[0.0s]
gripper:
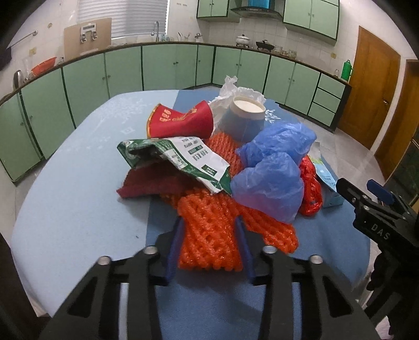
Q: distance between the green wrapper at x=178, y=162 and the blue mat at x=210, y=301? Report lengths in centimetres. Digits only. 12.1
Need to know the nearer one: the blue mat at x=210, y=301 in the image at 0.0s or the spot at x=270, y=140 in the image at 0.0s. blue mat at x=210, y=301 in the image at 0.0s
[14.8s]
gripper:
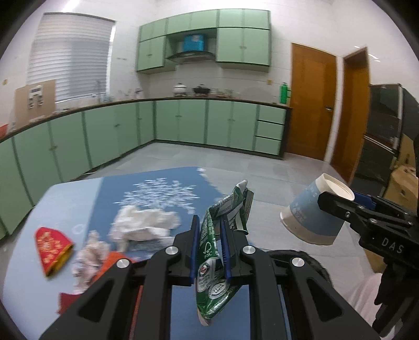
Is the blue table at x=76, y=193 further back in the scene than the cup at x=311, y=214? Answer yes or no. Yes
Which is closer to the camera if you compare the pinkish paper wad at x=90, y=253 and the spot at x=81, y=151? pinkish paper wad at x=90, y=253
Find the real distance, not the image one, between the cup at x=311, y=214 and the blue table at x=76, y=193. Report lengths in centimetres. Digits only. 55.1
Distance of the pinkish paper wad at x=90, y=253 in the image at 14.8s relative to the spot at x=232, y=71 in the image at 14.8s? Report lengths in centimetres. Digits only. 282.6
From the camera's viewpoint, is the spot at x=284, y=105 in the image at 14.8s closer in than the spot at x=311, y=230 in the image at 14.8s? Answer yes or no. No
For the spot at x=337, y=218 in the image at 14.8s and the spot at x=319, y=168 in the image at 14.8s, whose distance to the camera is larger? spot at x=319, y=168 in the image at 14.8s
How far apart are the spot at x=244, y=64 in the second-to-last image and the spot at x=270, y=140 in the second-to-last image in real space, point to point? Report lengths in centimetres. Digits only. 244.0
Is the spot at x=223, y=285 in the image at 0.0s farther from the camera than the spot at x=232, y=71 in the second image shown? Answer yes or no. No
